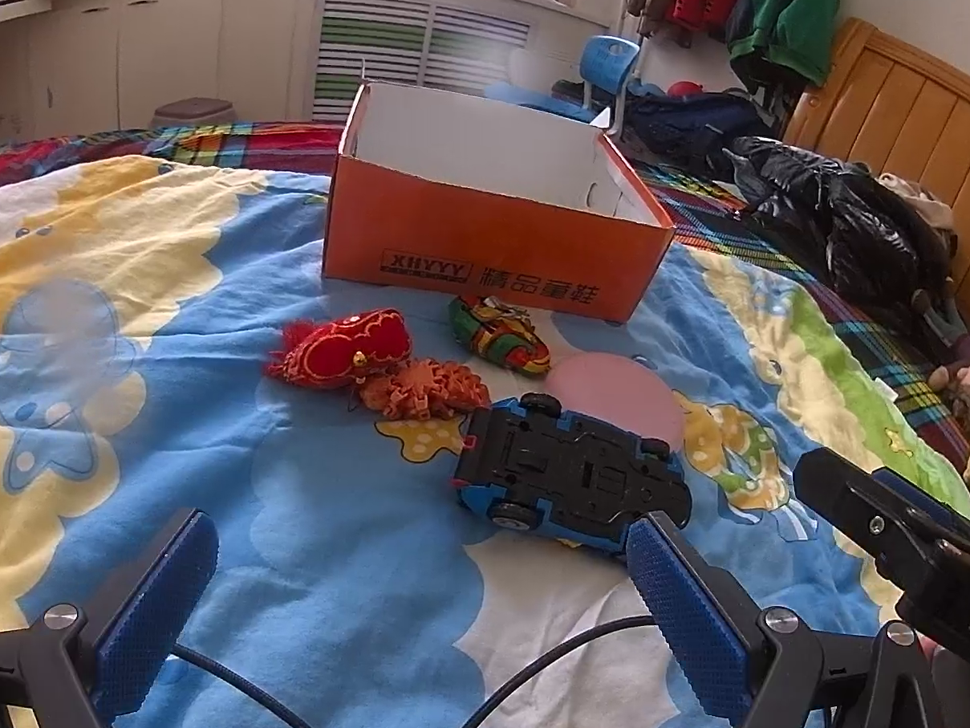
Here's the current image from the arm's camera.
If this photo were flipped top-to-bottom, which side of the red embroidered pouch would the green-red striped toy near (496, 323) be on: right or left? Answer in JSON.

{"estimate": "right"}

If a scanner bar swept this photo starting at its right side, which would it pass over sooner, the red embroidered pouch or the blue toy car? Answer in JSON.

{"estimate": "the blue toy car"}

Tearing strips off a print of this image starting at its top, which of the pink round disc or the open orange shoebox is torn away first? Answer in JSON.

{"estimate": "the open orange shoebox"}

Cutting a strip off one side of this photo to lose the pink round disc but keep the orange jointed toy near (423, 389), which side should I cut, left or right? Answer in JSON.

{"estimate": "right"}

